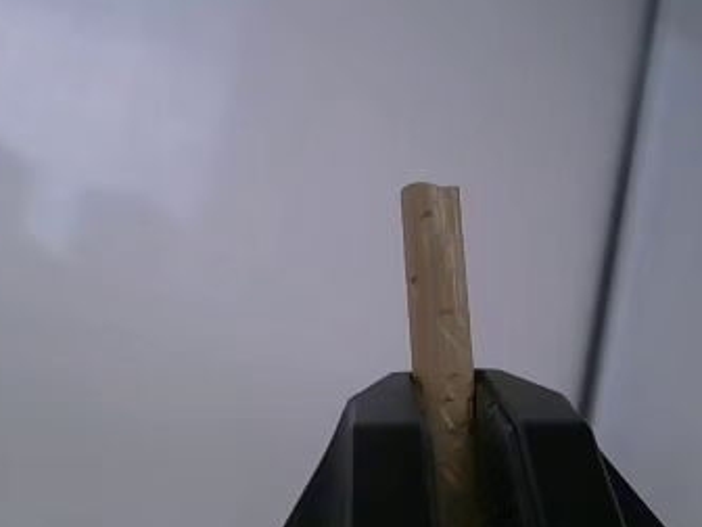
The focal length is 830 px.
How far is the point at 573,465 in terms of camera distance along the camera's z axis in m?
0.072

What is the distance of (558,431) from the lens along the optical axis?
7.5cm

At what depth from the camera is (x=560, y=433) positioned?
75 mm

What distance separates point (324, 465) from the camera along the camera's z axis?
3.01 inches

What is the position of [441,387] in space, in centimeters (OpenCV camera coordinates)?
(1.0, 1.4, 9.3)

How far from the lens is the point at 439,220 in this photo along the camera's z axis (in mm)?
101

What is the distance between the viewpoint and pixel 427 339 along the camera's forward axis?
97 millimetres

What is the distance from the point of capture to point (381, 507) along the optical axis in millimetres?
68

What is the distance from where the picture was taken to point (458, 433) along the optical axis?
0.090 m

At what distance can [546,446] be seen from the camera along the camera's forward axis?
2.90 inches
